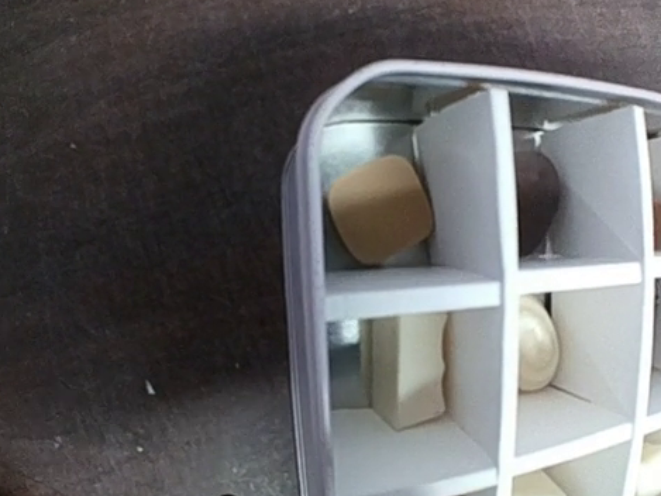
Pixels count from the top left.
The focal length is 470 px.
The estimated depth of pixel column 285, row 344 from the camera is 141 millimetres.
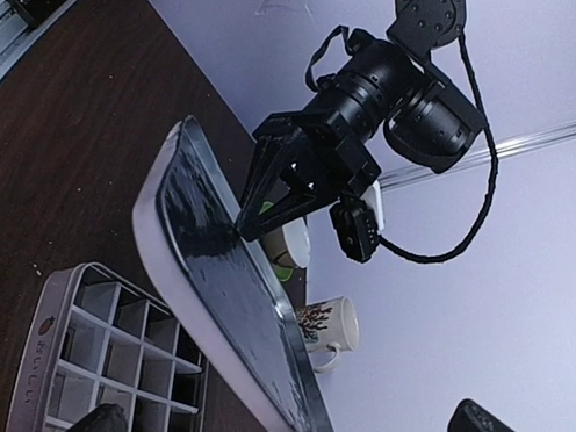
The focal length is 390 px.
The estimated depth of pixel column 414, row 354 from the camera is 709 millimetres.
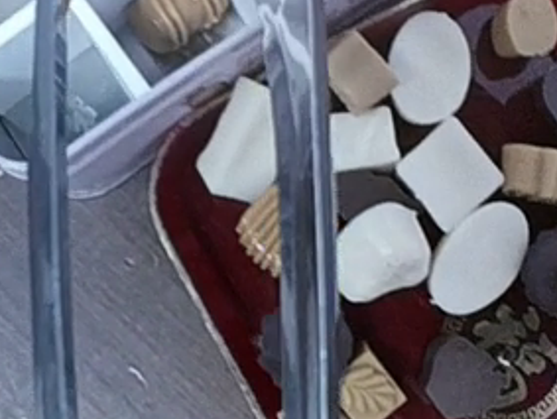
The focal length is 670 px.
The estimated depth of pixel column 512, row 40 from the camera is 214 millimetres.
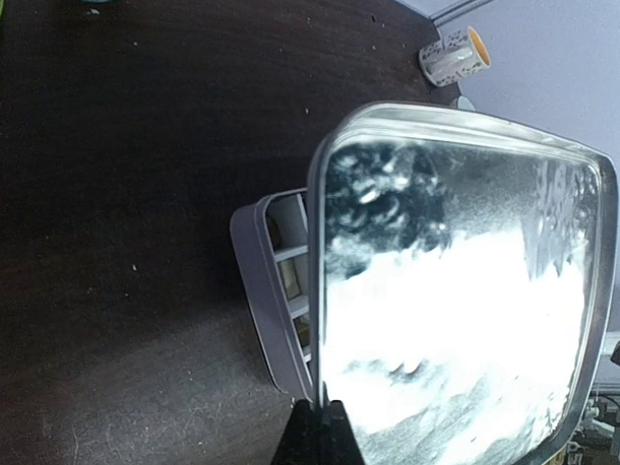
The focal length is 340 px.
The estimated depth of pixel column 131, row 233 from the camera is 238 millimetres.
